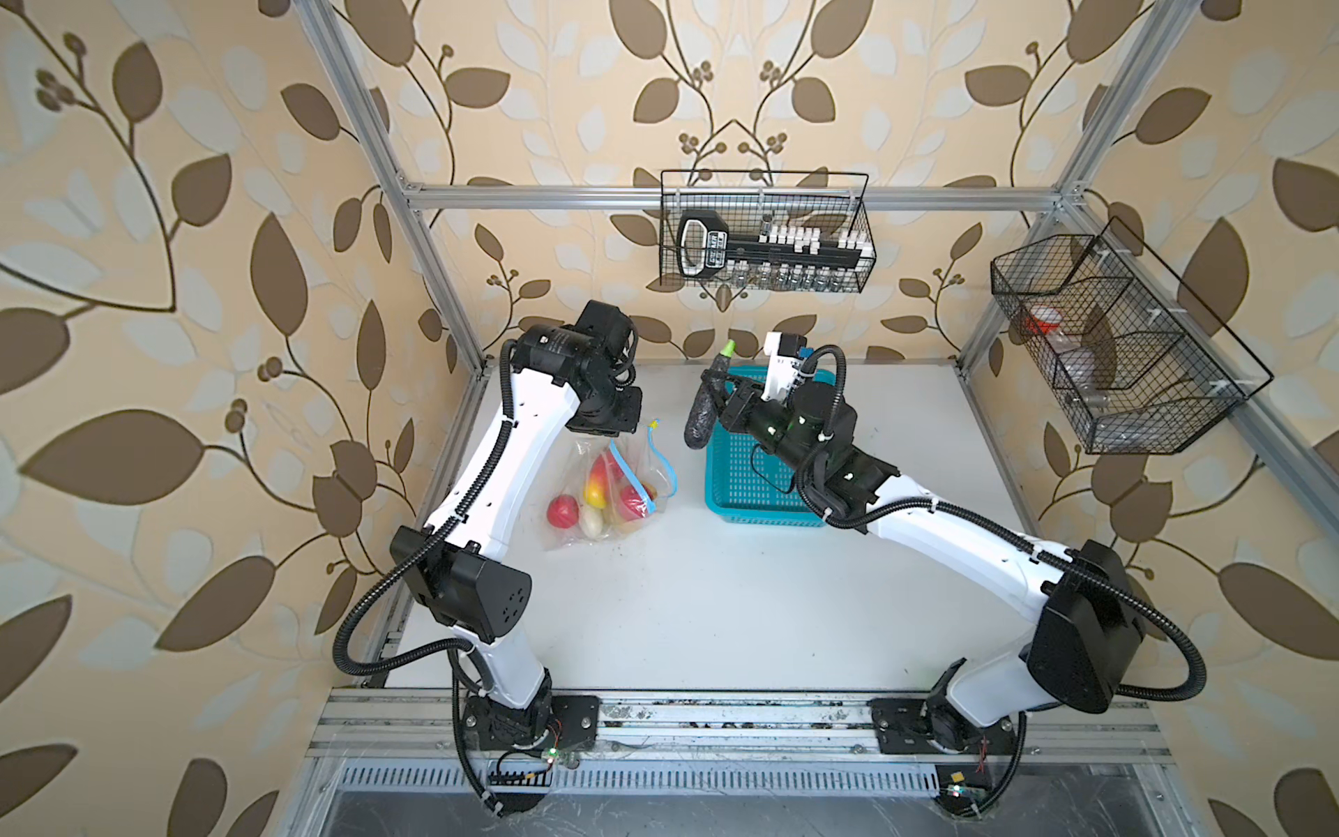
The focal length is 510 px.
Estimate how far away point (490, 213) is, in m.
0.97
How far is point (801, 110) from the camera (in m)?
0.83
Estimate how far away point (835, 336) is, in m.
1.20
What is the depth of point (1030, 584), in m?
0.45
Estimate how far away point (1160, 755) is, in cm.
73.8
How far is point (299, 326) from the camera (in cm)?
71.7
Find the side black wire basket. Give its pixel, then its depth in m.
(1135, 363), 0.745 m
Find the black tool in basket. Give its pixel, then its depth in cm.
(703, 237), 83.6 cm
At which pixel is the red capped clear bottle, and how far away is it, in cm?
(1042, 320), 82.0 cm
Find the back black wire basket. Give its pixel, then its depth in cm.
(746, 229), 87.3 cm
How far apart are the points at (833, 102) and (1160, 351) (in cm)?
60.1
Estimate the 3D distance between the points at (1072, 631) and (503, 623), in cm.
49.2
